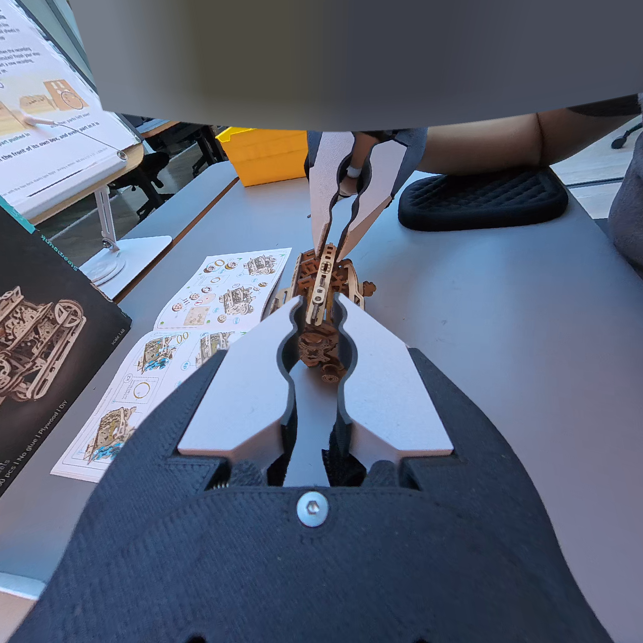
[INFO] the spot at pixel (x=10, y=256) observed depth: 0.229 metres
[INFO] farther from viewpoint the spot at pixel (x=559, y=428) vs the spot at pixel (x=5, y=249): the spot at pixel (x=5, y=249)
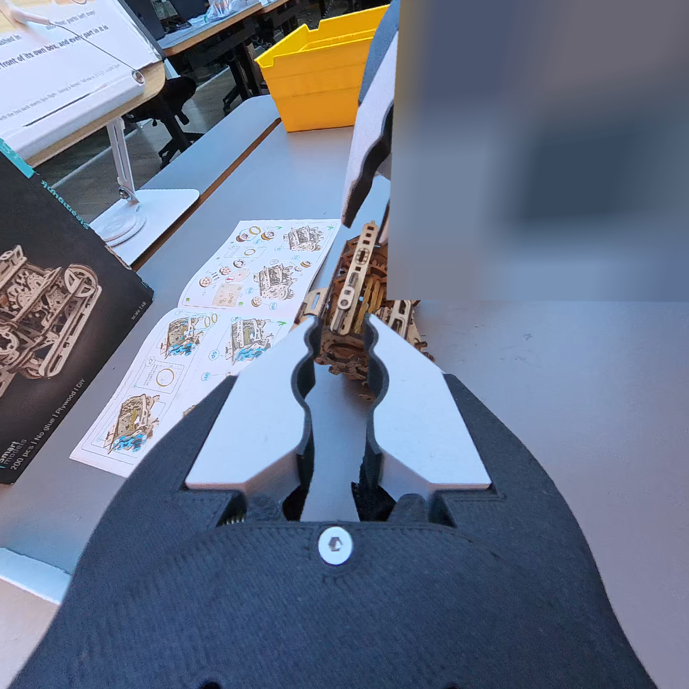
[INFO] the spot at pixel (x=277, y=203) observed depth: 0.388 metres
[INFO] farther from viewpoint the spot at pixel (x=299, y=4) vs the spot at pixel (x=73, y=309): the spot at pixel (x=299, y=4)
